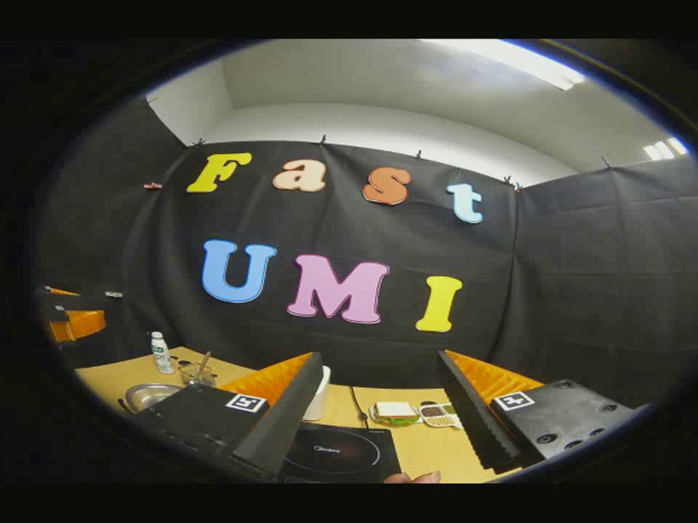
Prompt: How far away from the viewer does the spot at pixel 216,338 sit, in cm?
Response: 81.3 centimeters or so.

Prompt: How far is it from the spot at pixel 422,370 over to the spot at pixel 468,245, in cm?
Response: ~68.5 centimeters

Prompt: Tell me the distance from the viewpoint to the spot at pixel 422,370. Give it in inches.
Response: Estimated at 32.2 inches.

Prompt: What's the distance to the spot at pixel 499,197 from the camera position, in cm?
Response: The depth is 95.6 centimeters.

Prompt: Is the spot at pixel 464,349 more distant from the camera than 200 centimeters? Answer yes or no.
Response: no

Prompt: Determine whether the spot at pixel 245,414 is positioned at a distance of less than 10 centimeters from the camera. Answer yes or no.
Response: yes

